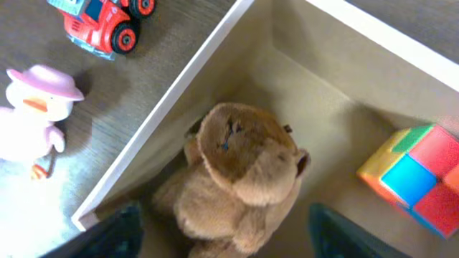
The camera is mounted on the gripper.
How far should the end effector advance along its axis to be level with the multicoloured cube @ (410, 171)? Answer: 5.1cm.
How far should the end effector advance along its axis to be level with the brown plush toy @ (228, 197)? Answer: 4.1cm.
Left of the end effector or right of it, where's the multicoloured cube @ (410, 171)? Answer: Right.
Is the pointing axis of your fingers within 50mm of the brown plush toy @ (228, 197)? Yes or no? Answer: Yes.
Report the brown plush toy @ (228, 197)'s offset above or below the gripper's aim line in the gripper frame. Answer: 2.8cm down.
